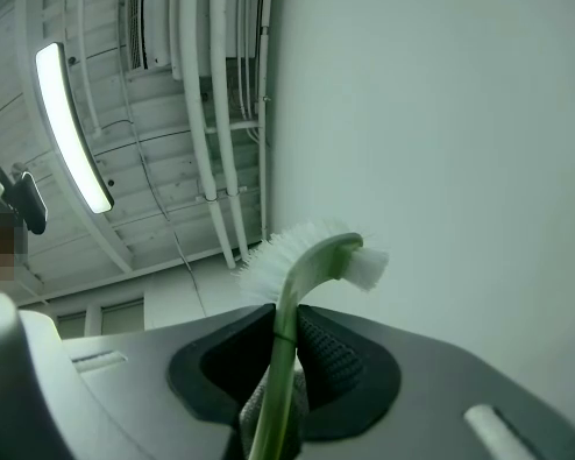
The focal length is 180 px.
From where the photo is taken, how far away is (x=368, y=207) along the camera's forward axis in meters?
0.58

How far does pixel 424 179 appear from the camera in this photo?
1.228 feet

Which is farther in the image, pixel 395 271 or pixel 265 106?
pixel 265 106

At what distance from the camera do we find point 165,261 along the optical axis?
1.74m

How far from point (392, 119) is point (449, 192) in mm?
254

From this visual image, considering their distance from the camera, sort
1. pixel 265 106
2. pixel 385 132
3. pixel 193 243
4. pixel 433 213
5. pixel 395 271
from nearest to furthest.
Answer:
pixel 433 213
pixel 385 132
pixel 395 271
pixel 265 106
pixel 193 243

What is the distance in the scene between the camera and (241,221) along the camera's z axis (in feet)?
5.11

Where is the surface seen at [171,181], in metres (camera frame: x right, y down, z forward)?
(-1.027, -0.420, 1.368)

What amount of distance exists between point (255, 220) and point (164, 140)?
4.219 feet

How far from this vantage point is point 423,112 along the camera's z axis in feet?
1.02

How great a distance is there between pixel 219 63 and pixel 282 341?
3.905 ft

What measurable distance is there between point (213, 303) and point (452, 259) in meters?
1.85

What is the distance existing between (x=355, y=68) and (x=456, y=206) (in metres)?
0.52

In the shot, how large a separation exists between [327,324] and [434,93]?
0.52m

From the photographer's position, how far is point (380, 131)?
446 millimetres

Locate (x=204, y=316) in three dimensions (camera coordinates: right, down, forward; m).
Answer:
(-0.804, 0.835, 1.535)

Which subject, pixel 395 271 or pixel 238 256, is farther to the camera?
pixel 238 256

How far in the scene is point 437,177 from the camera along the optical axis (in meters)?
0.34

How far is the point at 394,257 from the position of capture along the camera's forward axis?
53.3 centimetres

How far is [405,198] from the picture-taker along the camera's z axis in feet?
1.45

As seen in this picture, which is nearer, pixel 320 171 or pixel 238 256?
pixel 320 171

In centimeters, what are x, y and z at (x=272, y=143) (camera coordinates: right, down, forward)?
(-10.7, -60.8, 115.8)

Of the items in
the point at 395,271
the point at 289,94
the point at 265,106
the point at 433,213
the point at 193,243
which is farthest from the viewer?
the point at 193,243
